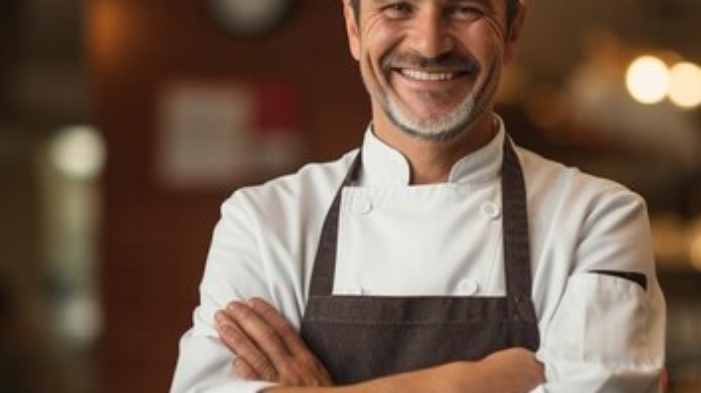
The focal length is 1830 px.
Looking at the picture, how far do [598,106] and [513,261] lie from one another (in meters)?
4.96

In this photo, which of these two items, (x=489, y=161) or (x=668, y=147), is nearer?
(x=489, y=161)

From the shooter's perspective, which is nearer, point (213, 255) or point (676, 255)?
point (213, 255)

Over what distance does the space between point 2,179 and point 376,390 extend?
305 inches

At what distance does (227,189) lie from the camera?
18.0 ft

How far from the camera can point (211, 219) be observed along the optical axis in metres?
5.49

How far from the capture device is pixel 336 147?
5369mm

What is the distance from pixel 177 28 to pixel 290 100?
0.45 metres

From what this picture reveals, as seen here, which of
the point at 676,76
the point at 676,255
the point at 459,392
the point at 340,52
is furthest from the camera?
the point at 676,255

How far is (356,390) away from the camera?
1.75 meters

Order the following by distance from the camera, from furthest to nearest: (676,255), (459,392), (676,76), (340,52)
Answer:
(676,255) → (676,76) → (340,52) → (459,392)

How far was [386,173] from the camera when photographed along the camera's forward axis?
1.91 metres

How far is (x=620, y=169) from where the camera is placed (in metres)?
9.03

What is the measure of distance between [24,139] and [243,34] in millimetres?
4521

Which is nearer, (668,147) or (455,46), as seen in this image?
(455,46)

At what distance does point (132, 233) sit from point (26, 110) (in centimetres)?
540

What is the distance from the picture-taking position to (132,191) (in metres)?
5.61

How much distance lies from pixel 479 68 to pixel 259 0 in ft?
12.1

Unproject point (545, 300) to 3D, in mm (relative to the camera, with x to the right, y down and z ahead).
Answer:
(196, 105, 1841)

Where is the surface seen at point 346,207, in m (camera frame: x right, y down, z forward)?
(0.00, 0.01, 1.91)

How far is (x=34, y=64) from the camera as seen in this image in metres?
10.2

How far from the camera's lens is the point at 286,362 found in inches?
70.6

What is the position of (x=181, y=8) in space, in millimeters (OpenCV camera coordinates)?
(-517, -574, 5575)
